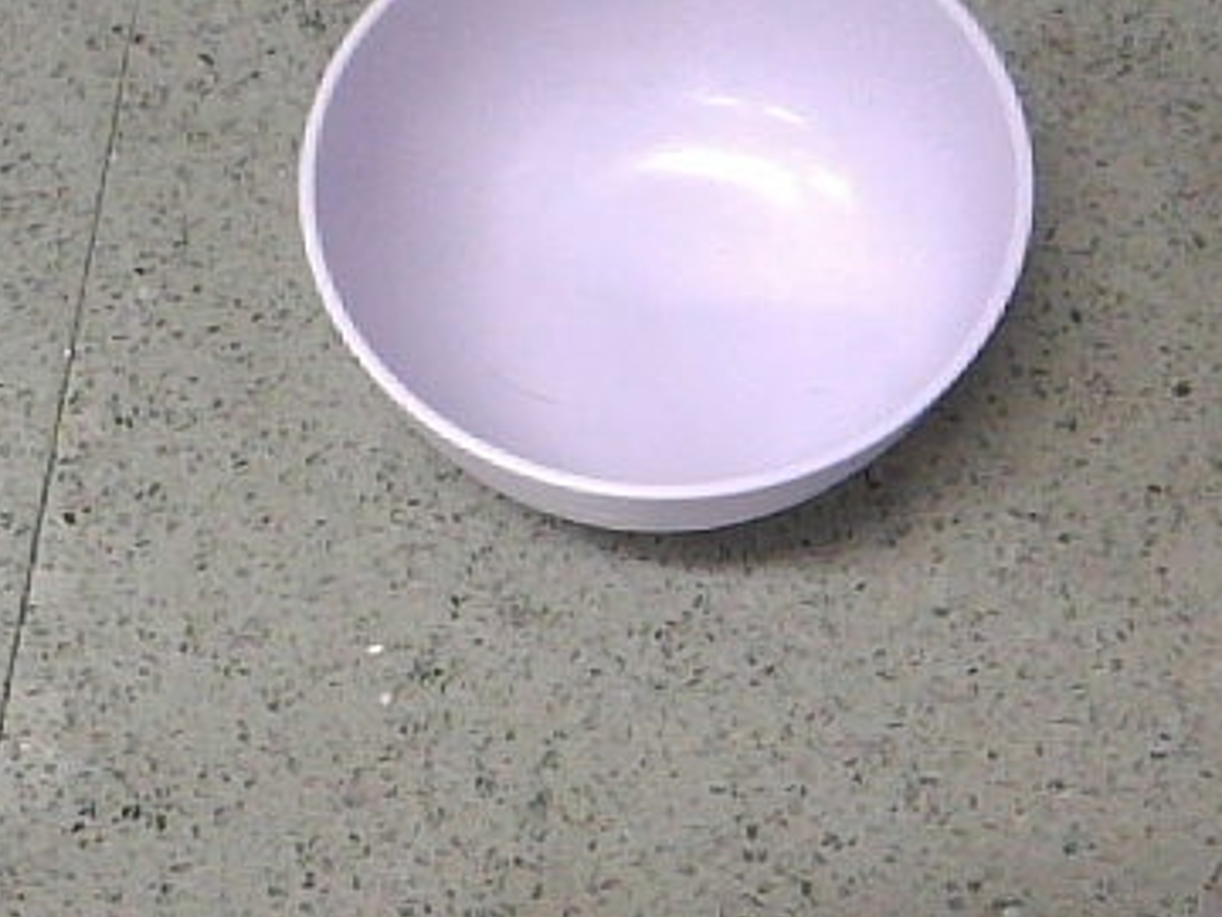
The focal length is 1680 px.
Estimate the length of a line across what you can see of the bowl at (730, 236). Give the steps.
Physical size ≈ 13.0 cm
Edge pixels: (307, 236), (1026, 236)
Size in the image = 1026 - 307 = 719 px
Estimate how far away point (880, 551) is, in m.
0.346
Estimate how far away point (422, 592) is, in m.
0.346
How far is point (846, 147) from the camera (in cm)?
34.8
